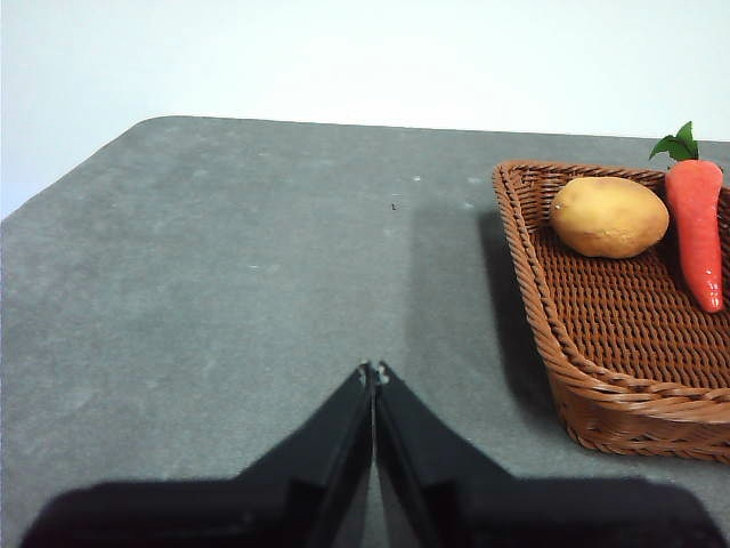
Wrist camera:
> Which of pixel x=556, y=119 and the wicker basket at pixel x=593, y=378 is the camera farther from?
Pixel x=556, y=119
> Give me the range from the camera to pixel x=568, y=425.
27.2cm
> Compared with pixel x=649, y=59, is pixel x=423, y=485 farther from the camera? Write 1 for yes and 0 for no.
0
